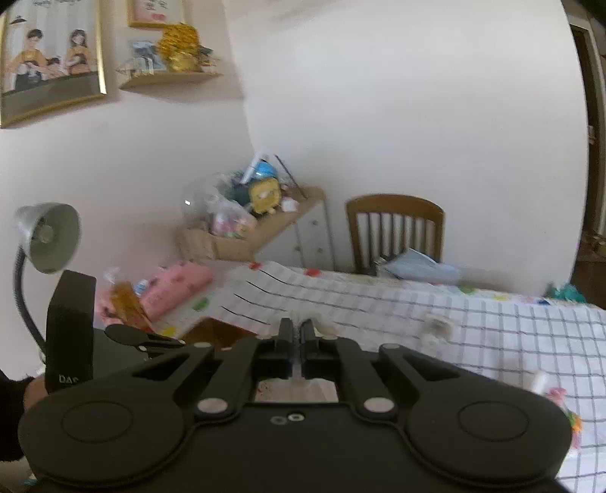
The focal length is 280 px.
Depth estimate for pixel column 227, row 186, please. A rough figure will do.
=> Depth: 111 cm.
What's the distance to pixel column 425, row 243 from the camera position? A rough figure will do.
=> About 108 cm.
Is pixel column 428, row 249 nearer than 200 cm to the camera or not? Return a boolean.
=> True
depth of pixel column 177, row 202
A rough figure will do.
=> Roughly 100 cm from the viewpoint.
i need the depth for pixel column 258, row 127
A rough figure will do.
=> It's about 129 cm away.
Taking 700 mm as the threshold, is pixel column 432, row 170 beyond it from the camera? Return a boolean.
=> True
